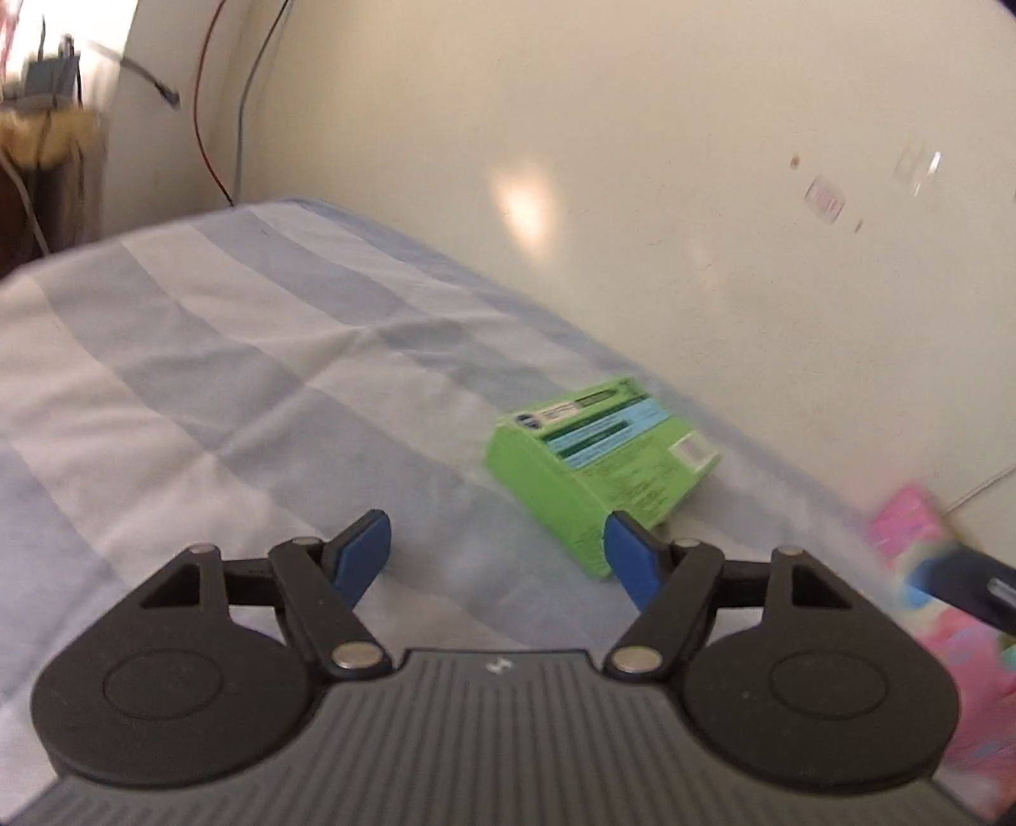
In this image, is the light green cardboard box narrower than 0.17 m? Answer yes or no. yes
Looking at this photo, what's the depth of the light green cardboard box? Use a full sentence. The z-distance from the camera to the light green cardboard box is 0.195 m.
